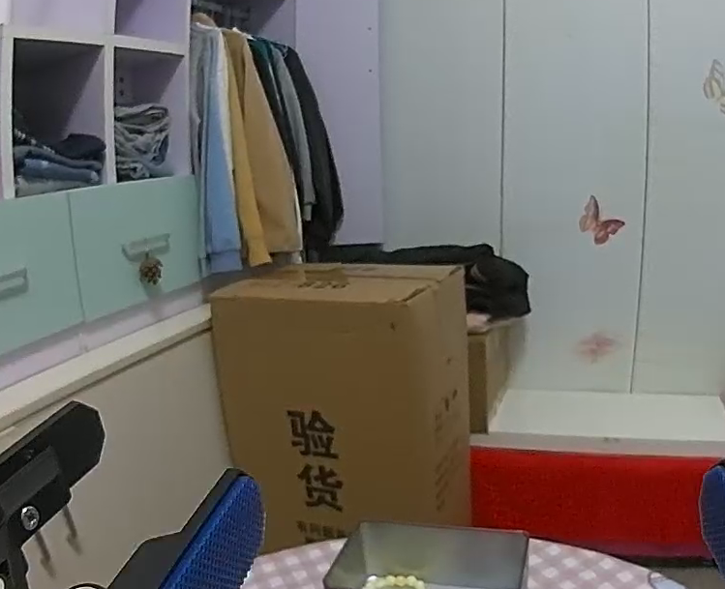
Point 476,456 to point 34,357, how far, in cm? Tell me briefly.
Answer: ~104 centimeters
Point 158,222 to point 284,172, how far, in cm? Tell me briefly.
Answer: ~35 centimeters
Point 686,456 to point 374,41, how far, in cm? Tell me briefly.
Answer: ~141 centimeters
